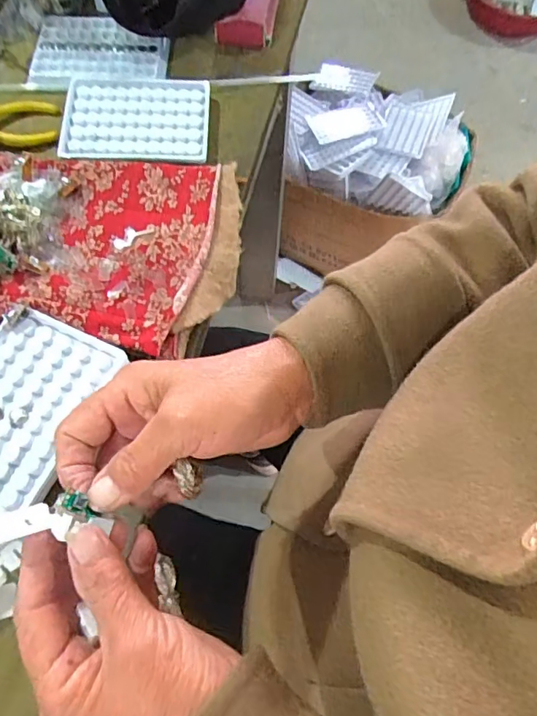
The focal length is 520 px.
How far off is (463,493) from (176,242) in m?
0.301

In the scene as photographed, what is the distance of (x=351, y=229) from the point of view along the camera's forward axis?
3.378 ft

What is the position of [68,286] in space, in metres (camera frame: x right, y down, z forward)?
(-0.151, -0.054, 0.389)

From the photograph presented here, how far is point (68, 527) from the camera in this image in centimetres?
23.8

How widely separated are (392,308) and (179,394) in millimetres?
119

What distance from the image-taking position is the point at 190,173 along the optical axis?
434mm

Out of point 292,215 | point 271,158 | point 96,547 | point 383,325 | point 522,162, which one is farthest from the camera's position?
point 522,162

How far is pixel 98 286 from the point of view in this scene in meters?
0.397

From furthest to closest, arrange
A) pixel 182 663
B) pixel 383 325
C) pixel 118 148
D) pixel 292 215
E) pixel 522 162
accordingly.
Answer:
pixel 522 162, pixel 292 215, pixel 118 148, pixel 383 325, pixel 182 663

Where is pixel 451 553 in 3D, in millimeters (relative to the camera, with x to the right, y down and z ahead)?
(64, 69, 181)

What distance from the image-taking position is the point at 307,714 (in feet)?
0.776

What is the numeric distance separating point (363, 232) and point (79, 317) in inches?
29.91

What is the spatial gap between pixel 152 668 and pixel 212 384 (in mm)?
120

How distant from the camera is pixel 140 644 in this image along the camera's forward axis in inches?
8.38

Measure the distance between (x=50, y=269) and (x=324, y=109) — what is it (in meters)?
0.811

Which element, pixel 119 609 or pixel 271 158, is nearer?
pixel 119 609

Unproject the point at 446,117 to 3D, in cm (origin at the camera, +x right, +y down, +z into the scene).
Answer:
(33.5, -45.3, 96.9)

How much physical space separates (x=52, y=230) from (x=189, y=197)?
112 millimetres

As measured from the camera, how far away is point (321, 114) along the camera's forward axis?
3.343 feet

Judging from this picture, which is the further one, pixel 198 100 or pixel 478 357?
pixel 198 100

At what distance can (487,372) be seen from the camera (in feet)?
0.696

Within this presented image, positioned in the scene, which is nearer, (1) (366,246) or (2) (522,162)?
(1) (366,246)

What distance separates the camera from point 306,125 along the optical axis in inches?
39.77
